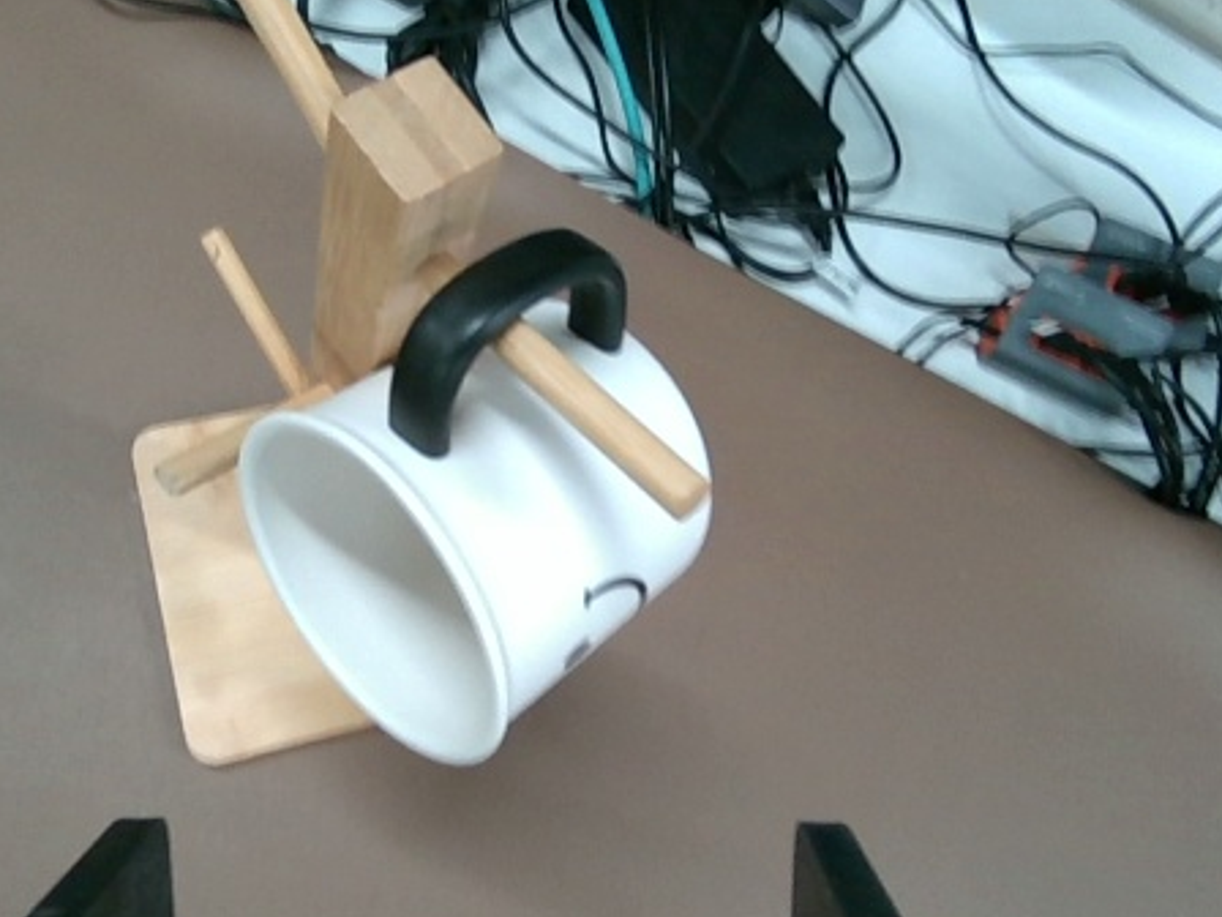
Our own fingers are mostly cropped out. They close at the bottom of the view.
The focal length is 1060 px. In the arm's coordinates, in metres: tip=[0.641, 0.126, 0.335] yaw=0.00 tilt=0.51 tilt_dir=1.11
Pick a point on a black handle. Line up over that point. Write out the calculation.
Black handle: pixel (549, 263)
Going straight down, the gripper lands at: (351, 883)
Offset right in the picture ≈ 0.015 m
Offset up in the picture ≈ 0.122 m
Picture right, in the arm's axes = (cos(yaw), sin(yaw)) = (cos(0.00), sin(0.00)) = (1.000, 0.000)
Picture up, in the arm's axes = (-sin(yaw), cos(yaw)) = (0.000, 1.000)
Move = offset right × picture right + offset up × picture up = 0.015 × (1.000, 0.000) + 0.122 × (0.000, 1.000) = (0.015, 0.122) m
Goal = tip + move = (0.641, 0.126) + (0.015, 0.122) = (0.656, 0.248) m
Length of the move = √(0.015² + 0.122²) = 0.123 m
Lined up already (within 0.02 m)? 0.123 ≥ 0.02, so no
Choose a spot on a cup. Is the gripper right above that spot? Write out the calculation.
Cup: pixel (451, 544)
Going straight down, the gripper lands at: (351, 883)
Offset right in the picture ≈ -0.001 m
Offset up in the picture ≈ 0.065 m
Picture right, in the arm's axes = (cos(yaw), sin(yaw)) = (cos(0.00), sin(0.00)) = (1.000, 0.000)
Picture up, in the arm's axes = (-sin(yaw), cos(yaw)) = (0.000, 1.000)
Move = offset right × picture right + offset up × picture up = -0.001 × (1.000, 0.000) + 0.065 × (0.000, 1.000) = (-0.001, 0.065) m
Goal = tip + move = (0.641, 0.126) + (-0.001, 0.065) = (0.640, 0.191) m
Length of the move = √((-0.001)² + 0.065²) = 0.065 m
Lined up (within 0.02 m)? 0.065 ≥ 0.02, so no
